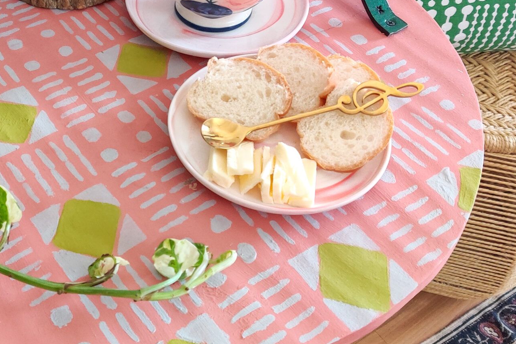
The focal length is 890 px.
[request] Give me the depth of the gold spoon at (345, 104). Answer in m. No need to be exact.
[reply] 0.54 m
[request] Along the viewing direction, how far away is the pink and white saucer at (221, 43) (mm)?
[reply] 607 mm
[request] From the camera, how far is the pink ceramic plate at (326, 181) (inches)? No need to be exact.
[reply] 20 in
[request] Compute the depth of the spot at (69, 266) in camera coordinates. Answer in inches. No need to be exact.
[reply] 19 in
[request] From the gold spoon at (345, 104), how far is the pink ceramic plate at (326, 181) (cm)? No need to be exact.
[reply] 5 cm
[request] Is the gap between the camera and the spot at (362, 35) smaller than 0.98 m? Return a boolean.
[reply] True
